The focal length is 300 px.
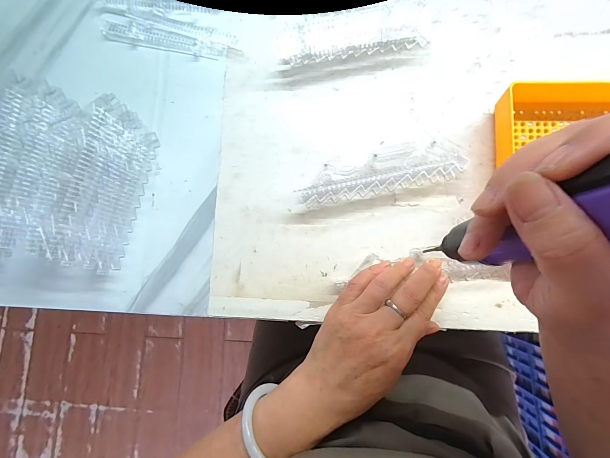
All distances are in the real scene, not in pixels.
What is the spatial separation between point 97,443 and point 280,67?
4.389 feet

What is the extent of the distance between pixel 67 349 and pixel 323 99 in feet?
4.283

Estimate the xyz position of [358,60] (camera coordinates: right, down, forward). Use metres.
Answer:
(0.061, -0.192, 0.337)

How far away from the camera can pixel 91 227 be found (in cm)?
30.8

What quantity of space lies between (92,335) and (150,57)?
1109 mm

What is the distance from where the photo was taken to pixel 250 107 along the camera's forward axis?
1.134 ft

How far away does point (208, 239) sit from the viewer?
1.077ft

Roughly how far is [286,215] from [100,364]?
117.3 centimetres

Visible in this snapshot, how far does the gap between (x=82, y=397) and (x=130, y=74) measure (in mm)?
1220

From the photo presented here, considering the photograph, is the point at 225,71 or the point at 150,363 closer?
the point at 225,71

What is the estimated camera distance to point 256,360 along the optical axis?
1.647ft

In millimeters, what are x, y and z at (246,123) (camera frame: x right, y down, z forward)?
(-68, -123, 343)

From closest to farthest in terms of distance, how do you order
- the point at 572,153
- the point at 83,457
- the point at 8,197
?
1. the point at 572,153
2. the point at 8,197
3. the point at 83,457

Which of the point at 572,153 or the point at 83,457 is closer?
the point at 572,153

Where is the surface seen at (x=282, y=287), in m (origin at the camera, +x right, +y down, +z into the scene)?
(-0.024, 0.062, 0.313)

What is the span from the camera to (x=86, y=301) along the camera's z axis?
330 millimetres

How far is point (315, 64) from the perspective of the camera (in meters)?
0.342

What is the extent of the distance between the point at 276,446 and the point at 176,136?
33.2 centimetres

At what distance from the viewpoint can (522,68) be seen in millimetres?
310

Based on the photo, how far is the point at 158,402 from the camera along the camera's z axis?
3.408 ft

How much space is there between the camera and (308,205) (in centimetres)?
32.0

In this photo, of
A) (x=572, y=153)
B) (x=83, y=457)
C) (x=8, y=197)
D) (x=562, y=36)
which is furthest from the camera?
(x=83, y=457)
